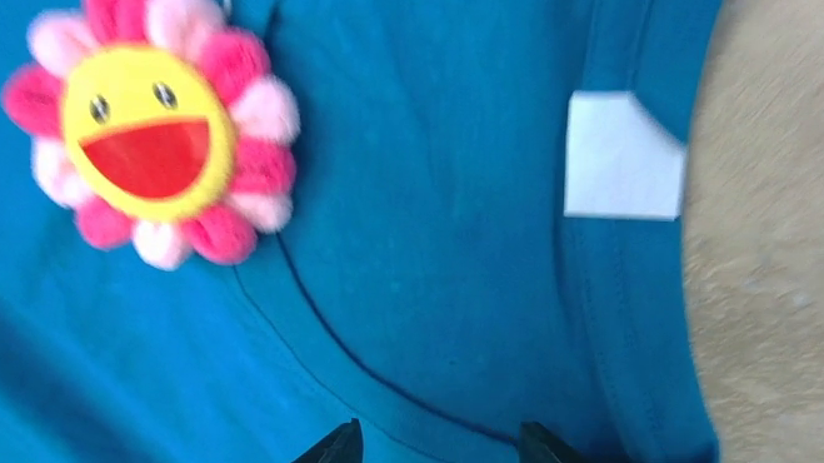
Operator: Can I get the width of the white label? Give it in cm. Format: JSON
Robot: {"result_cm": 2.5}
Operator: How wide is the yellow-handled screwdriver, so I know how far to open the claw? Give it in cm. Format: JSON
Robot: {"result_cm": null}
